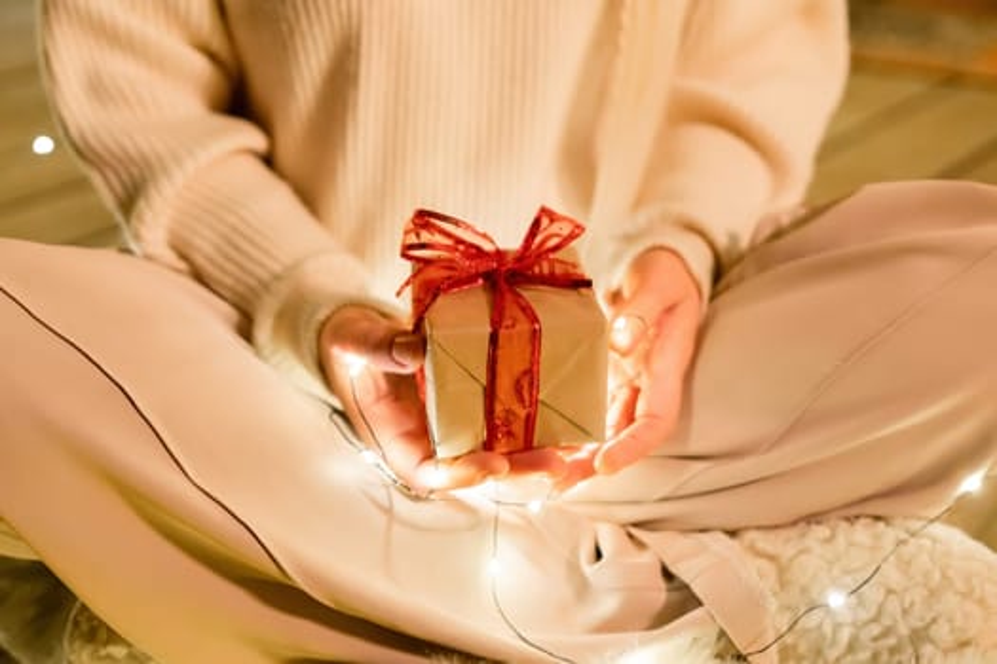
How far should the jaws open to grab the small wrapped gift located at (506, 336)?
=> About 8.5 cm.
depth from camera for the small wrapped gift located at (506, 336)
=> About 77.9 cm.
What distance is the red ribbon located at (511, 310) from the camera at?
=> About 78.8 cm.
